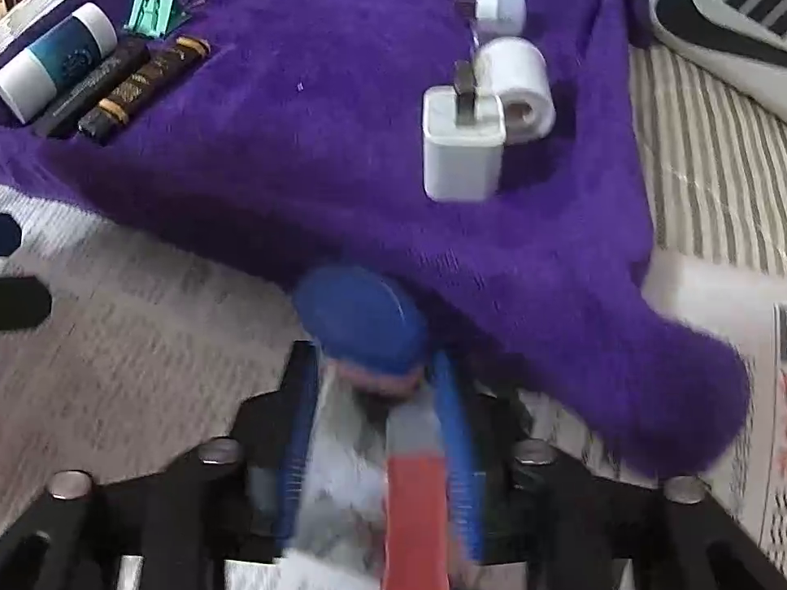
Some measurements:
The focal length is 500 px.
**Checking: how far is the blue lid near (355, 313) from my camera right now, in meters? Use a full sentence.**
The distance from the camera to the blue lid near (355, 313) is 0.120 m.

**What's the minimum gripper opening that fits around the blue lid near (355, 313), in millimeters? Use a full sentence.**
Width-wise, the blue lid near (355, 313) comes in at 23 mm.

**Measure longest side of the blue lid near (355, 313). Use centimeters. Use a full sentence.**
From one end to the other, the blue lid near (355, 313) is roughly 3.6 cm.

